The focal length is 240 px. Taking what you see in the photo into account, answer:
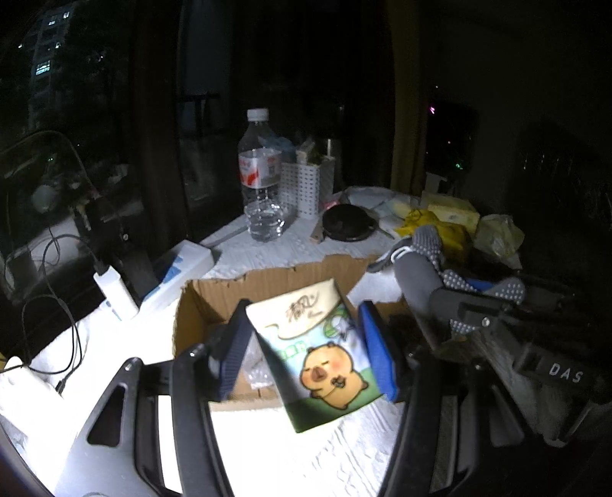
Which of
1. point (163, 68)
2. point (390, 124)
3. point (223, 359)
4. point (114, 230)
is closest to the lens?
point (223, 359)

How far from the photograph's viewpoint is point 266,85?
0.468 metres

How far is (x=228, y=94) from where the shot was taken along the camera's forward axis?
39.1 centimetres

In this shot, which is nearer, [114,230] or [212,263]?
[114,230]

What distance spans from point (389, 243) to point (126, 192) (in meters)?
0.485

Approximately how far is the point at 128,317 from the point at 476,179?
7.373ft

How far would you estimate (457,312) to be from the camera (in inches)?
4.32

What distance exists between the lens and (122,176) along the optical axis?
0.974 feet

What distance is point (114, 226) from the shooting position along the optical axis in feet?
0.691

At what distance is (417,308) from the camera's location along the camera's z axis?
127 mm

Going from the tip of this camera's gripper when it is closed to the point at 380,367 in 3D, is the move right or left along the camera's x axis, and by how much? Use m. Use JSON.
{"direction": "right", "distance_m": 0.031}

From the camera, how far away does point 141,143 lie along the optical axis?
29.0 centimetres

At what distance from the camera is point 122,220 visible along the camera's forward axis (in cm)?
22.3

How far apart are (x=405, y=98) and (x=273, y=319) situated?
846 mm

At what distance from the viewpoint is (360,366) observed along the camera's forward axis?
9.4 cm

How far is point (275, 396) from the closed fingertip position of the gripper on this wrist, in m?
0.069

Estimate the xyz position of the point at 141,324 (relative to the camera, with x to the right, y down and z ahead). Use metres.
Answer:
(-0.205, 0.099, 0.230)

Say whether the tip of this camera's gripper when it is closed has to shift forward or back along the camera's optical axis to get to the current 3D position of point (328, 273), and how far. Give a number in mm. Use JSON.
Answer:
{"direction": "forward", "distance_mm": 124}

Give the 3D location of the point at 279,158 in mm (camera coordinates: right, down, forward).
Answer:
(-39, -137, 346)

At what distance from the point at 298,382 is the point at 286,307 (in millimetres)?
36

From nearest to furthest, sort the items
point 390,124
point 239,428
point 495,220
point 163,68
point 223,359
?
point 223,359 < point 239,428 < point 163,68 < point 495,220 < point 390,124

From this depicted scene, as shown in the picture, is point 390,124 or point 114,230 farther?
point 390,124

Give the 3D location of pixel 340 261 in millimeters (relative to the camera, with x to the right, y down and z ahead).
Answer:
(39, 17, 250)

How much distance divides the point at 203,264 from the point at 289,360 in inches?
10.85

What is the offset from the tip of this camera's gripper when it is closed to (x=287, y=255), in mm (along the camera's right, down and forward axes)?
(-27, -20, 249)

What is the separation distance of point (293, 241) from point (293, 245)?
1.5 centimetres
